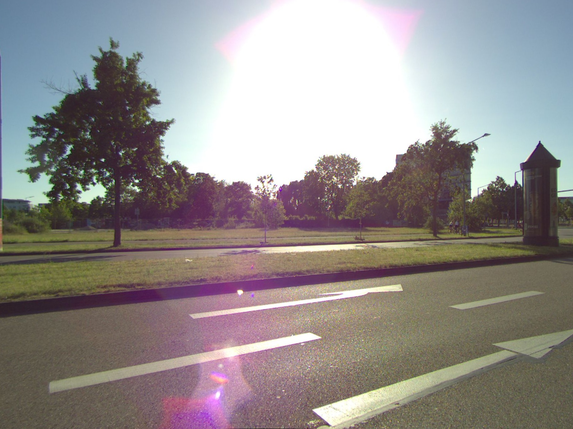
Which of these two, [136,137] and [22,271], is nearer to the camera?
[22,271]

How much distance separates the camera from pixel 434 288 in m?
7.52

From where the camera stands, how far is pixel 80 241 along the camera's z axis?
2165 cm

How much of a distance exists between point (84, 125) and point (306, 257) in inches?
618

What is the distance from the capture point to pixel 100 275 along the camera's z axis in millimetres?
7039

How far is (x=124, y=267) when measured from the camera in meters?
7.93

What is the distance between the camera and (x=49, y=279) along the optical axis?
6609mm

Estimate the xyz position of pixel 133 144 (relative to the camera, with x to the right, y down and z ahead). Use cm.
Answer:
(-967, -420, 2180)

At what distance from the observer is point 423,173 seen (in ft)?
118

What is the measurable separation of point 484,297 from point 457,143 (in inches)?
1273

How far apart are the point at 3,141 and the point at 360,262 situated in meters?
18.6

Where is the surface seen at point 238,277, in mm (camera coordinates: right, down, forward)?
(-1013, 1281, 7353)

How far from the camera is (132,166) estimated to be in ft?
70.4

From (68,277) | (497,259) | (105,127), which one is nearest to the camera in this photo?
(68,277)

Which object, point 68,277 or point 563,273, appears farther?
point 563,273

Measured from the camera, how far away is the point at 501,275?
31.5 feet

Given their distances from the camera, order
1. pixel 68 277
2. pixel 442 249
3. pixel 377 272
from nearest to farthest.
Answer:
pixel 68 277, pixel 377 272, pixel 442 249

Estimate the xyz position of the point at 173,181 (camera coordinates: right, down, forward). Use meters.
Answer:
(-6.87, -1.93, 21.03)

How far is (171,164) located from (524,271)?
57.7 feet

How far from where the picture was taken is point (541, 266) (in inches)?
447

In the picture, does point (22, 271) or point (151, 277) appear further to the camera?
point (22, 271)

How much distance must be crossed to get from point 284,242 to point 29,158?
618 inches

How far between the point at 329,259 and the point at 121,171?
14.4 metres
